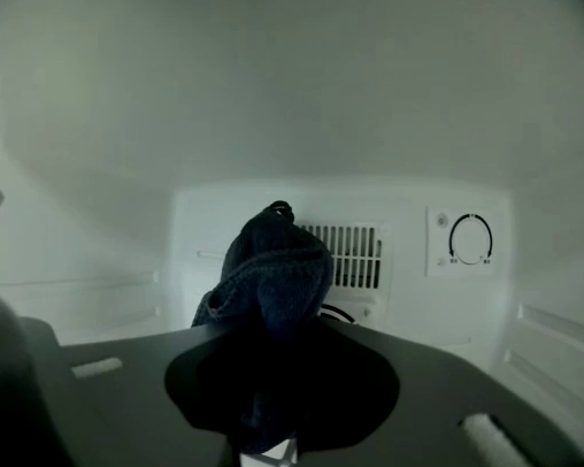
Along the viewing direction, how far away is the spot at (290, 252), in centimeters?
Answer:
It's about 9.3 cm away.
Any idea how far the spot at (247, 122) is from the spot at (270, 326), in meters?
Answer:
Around 0.101 m.
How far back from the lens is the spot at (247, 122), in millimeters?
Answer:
71 mm from the camera.
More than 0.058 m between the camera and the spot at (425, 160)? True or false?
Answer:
True
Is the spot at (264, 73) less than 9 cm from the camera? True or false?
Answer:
True
